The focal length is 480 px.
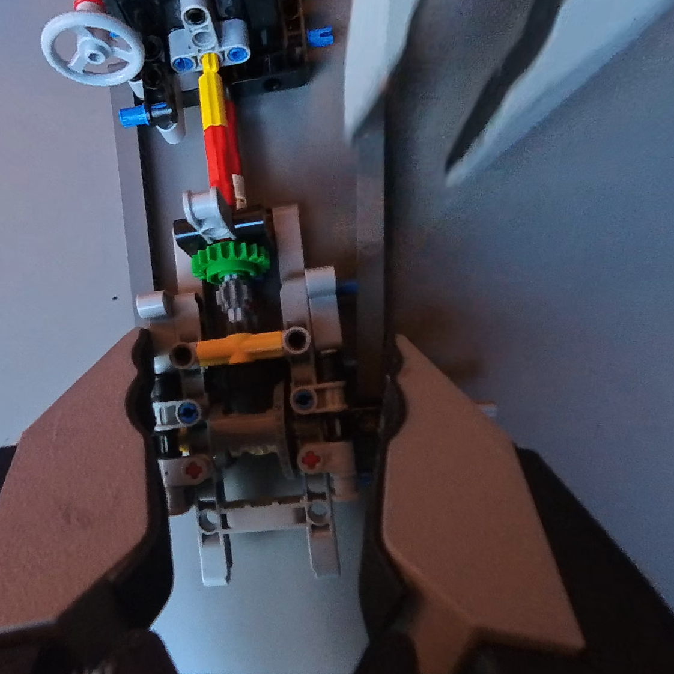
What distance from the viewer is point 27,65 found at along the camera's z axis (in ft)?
0.542

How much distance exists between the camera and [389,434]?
0.104 m

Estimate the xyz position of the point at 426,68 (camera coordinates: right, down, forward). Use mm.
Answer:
(26, -84, 169)

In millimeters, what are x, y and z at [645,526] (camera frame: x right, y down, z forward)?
(90, 58, 154)

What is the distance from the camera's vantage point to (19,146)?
0.162 meters

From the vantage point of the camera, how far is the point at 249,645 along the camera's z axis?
144mm

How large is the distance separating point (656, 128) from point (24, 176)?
8.02 inches

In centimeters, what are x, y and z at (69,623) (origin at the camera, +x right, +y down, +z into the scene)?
(-3.5, 3.7, 5.4)

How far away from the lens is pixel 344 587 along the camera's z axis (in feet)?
0.486

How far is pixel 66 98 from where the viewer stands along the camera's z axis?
16.4 cm

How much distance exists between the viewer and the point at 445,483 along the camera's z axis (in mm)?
84

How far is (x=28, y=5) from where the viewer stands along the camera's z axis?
16.8 centimetres

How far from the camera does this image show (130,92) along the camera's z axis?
156 millimetres
